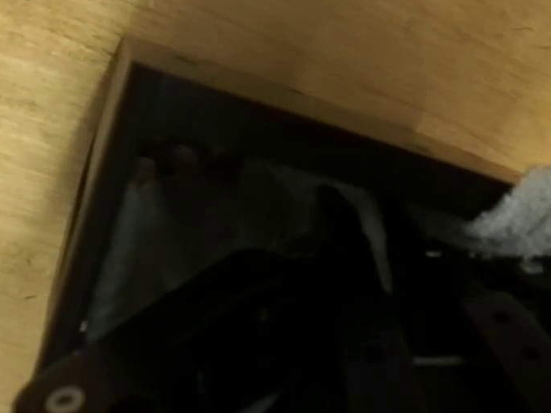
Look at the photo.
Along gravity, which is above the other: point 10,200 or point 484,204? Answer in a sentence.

Point 484,204 is higher.

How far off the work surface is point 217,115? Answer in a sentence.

Its height is 126 mm.

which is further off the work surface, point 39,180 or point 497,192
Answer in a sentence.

Point 497,192 is higher.

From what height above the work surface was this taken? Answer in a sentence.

The camera is at 238 mm.

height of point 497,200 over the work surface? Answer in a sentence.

Its height is 129 mm.

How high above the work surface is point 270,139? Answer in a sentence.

It's 125 mm up.

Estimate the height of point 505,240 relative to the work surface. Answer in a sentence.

It's 130 mm up.

